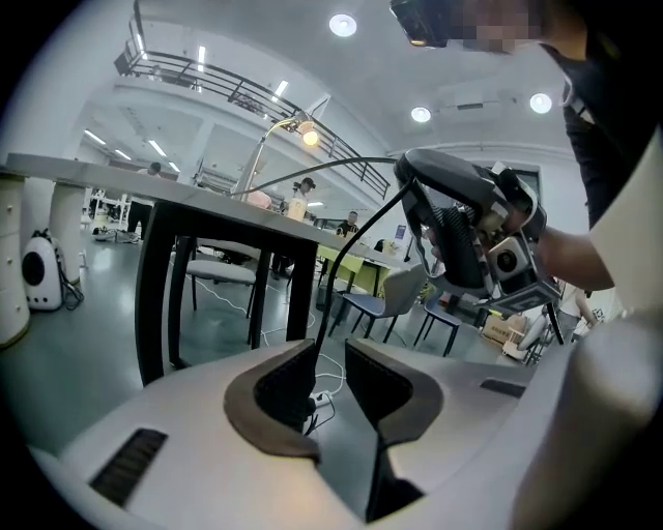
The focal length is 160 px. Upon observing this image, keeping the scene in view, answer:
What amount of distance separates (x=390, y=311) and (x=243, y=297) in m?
1.425

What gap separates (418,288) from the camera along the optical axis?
100.3cm

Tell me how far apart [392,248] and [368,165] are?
2.686m

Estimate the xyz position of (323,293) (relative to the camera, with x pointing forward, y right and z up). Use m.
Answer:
(1.860, -0.100, -0.359)

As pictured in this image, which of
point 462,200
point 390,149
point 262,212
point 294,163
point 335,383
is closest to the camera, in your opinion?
point 462,200

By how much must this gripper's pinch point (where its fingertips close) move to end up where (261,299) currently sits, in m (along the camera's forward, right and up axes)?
(0.581, -0.340, -0.117)

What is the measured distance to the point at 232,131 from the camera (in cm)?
205.2

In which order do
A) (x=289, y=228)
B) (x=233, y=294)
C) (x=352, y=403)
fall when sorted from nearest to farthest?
1. (x=289, y=228)
2. (x=352, y=403)
3. (x=233, y=294)

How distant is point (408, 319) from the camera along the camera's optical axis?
234.2cm

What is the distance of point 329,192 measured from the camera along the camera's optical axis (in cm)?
423.1

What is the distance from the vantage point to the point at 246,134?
213.7 centimetres

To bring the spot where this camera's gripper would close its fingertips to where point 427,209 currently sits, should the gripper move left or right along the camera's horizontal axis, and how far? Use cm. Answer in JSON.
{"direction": "right", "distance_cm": 7.0}

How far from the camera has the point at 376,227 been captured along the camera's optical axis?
5.237m

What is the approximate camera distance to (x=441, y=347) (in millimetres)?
1540

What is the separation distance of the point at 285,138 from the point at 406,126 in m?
3.947

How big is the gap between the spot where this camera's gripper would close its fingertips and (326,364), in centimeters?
102.3

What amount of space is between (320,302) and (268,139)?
3.103 meters

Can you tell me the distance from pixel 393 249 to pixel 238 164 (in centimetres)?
503.6

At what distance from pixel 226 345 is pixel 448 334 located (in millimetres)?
2790

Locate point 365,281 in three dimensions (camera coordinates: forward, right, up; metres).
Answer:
(1.970, 0.426, -0.222)

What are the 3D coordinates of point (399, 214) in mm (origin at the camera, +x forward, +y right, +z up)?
(4672, 2163, 1580)

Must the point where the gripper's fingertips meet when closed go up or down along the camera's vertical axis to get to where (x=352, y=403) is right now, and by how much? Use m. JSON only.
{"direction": "down", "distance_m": 0.682}

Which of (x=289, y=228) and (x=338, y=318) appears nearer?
(x=289, y=228)

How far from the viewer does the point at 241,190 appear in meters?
0.377

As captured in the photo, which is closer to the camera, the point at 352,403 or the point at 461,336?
the point at 352,403

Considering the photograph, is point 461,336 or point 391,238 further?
point 391,238

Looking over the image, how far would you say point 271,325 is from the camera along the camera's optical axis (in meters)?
1.188
